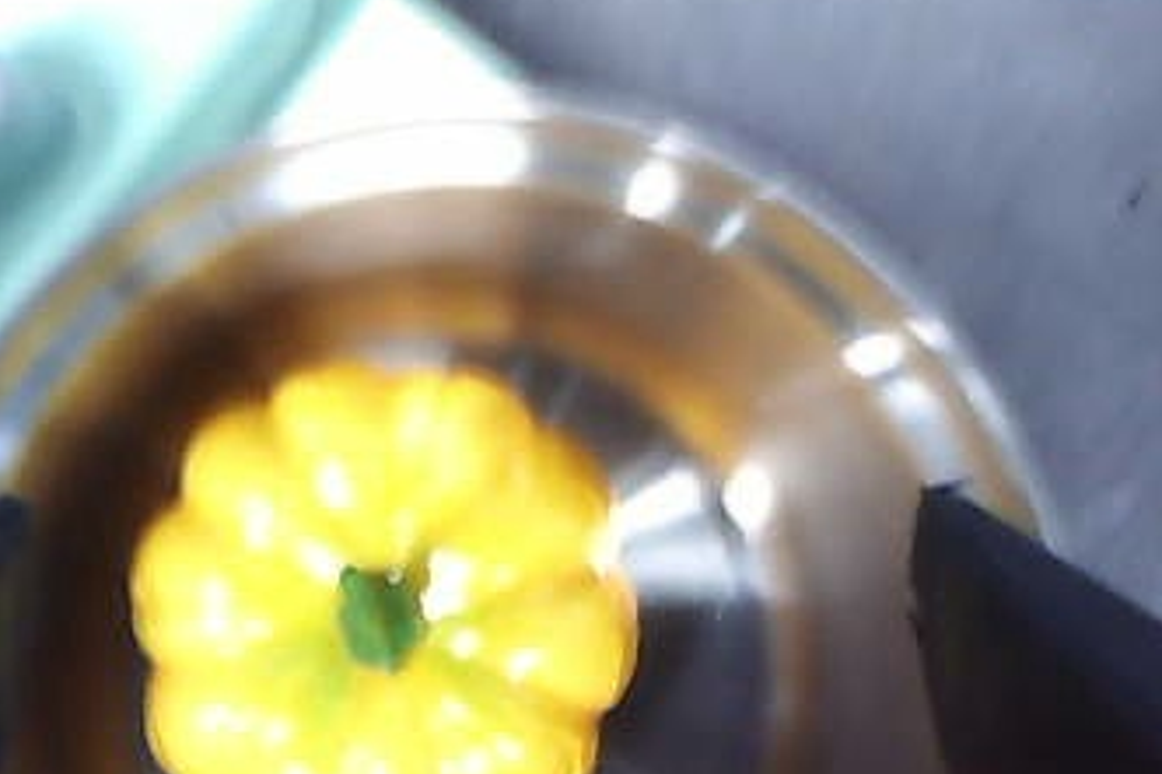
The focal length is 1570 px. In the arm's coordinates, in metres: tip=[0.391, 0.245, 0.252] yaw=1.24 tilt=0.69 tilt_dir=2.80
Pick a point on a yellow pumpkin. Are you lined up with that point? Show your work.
Yellow pumpkin: pixel (379, 625)
Where the gripper would land if it went straight down: (459, 613)
Offset right in the image ~ -0.011 m
Offset up in the image ~ -0.002 m
Image right, in the arm's axes = (cos(yaw), sin(yaw)) = (cos(1.24), sin(1.24)) = (0.325, 0.946)
Image up, in the arm's axes = (-sin(yaw), cos(yaw)) = (-0.946, 0.325)
Move = offset right * image right + offset up * image up = -0.011 * (0.325, 0.946) + (-0.002) * (-0.946, 0.325) = (-0.002, -0.011) m
Goal = tip + move = (0.391, 0.245) + (-0.002, -0.011) = (0.389, 0.234) m
Distance to move = sqrt((-0.002)**2 + (-0.011)**2) = 0.011 m
Lined up (within 0.02 m)? 0.011 < 0.02, so yes
